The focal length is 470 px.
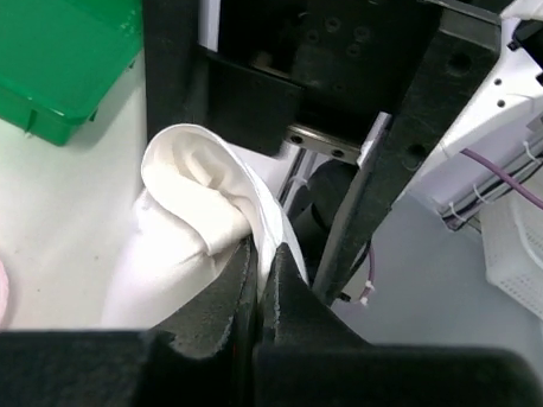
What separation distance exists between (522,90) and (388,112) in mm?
315

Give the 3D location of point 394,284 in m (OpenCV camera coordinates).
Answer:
(0.174, 0.114, 0.654)

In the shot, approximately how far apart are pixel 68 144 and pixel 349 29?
0.441 metres

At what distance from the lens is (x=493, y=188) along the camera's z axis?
2.503 feet

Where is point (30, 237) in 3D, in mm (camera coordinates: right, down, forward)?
(-222, 32, 434)

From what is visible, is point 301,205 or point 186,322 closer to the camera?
point 186,322

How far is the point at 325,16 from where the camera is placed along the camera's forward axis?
15.2cm

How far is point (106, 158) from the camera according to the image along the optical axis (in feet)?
1.745

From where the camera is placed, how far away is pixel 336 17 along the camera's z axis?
152 mm

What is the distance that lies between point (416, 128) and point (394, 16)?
1.45 inches

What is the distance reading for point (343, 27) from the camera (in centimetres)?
15.4

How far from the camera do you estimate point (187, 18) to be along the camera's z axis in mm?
146

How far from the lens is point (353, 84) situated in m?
0.171

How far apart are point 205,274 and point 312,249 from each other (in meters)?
0.404

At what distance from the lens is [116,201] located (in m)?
0.505

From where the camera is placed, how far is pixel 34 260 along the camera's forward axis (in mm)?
424

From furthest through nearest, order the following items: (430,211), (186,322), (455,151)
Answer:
(430,211) → (455,151) → (186,322)

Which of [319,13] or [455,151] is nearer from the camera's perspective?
[319,13]

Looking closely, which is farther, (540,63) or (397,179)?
(540,63)

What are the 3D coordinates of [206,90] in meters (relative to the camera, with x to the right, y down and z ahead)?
(-0.027, -0.047, 0.192)

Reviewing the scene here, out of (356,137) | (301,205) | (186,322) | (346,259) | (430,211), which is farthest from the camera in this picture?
(430,211)

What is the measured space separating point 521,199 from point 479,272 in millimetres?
143

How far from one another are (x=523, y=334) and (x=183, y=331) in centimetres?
81.4
